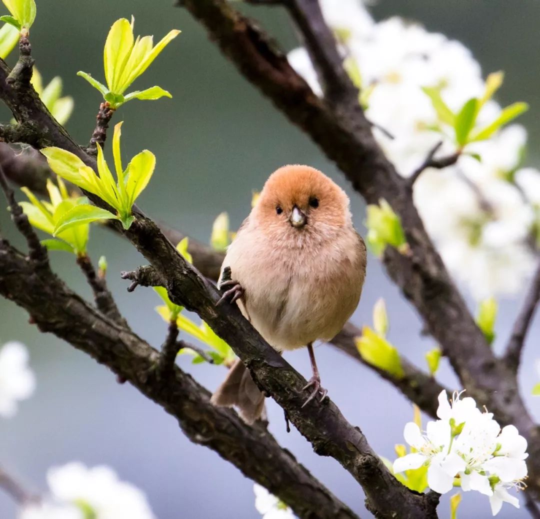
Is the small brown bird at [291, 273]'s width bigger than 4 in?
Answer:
No.
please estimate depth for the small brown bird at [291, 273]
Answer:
15.5 in.
